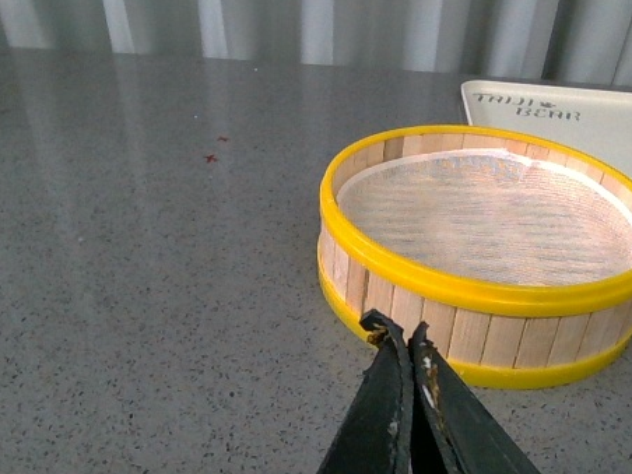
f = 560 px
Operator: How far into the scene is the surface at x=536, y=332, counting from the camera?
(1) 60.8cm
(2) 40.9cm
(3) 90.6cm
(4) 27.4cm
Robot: 4
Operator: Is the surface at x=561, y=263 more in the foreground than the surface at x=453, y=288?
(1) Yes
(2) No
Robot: 2
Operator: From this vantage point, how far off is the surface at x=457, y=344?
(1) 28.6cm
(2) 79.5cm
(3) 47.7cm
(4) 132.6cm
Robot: 1
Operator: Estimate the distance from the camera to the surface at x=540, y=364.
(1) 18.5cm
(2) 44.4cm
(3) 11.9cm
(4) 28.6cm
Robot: 4
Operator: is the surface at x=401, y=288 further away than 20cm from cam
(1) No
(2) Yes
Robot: 2
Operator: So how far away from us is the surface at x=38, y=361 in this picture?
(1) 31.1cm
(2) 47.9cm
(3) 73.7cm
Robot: 1
